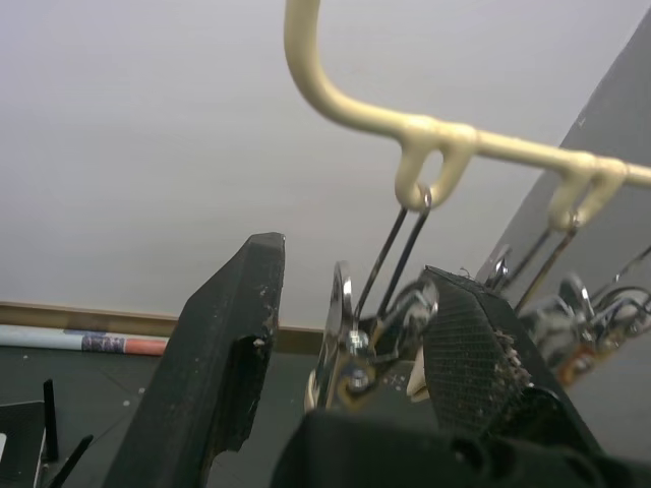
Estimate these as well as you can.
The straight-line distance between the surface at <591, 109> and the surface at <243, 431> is 97.3 centimetres.
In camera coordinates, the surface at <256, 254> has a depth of 8.3 centimetres.
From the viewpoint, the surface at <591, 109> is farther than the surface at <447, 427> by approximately 72.4 centimetres.
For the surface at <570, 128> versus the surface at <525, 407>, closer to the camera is the surface at <525, 407>.
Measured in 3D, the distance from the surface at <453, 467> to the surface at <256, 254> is 5.3 centimetres.
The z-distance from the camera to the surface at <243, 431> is 6.8 centimetres.
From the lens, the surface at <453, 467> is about 4.4 centimetres away.
